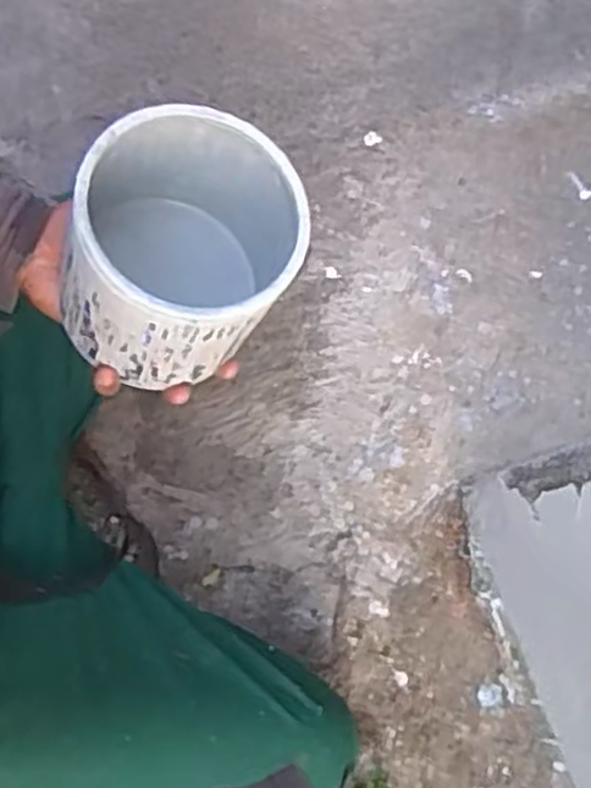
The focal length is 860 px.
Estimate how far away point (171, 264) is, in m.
0.442
